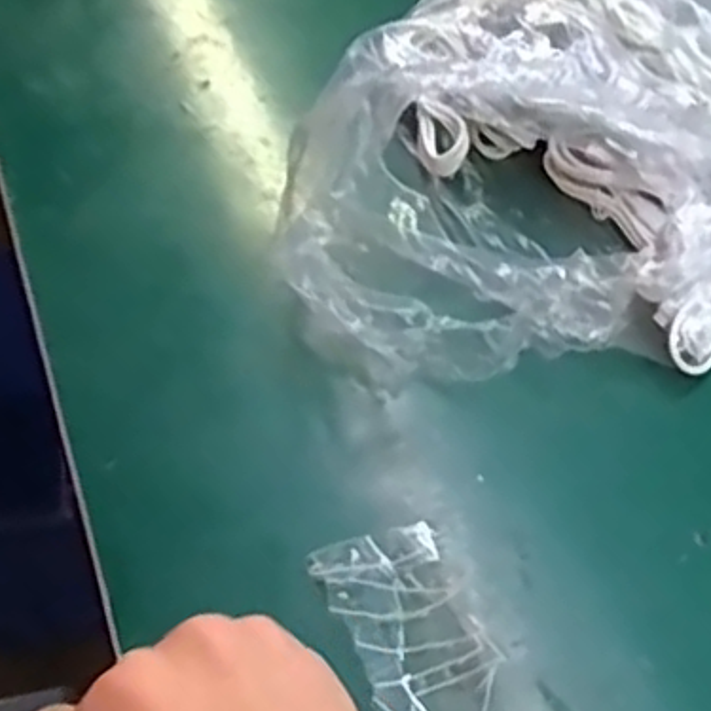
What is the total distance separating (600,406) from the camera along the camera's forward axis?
51.9 cm

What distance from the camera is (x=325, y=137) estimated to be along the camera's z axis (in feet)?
1.822

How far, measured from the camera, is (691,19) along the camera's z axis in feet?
1.971

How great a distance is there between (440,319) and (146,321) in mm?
150

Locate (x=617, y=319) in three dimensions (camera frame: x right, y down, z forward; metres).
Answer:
(0.125, -0.017, 0.499)

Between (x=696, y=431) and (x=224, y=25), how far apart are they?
1.282 feet

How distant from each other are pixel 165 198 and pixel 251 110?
8.2cm

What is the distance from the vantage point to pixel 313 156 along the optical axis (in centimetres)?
55.9

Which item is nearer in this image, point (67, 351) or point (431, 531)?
point (431, 531)

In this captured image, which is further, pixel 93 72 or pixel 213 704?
pixel 93 72

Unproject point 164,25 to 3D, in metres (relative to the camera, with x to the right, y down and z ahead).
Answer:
(-0.119, -0.206, 0.684)

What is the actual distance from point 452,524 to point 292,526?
2.80 inches

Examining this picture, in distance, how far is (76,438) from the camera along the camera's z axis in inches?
19.44

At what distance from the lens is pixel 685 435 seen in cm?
52.2

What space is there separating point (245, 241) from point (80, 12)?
226 millimetres

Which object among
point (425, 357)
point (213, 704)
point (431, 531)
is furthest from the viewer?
point (425, 357)

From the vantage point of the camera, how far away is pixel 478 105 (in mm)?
530

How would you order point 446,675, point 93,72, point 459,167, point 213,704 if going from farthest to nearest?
point 93,72 → point 459,167 → point 446,675 → point 213,704

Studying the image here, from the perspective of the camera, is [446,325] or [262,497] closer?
[262,497]

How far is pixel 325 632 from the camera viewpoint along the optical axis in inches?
16.58

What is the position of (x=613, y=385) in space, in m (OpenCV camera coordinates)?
(0.130, 0.015, 0.523)

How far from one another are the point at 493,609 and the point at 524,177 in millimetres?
274

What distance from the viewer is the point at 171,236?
1.902ft
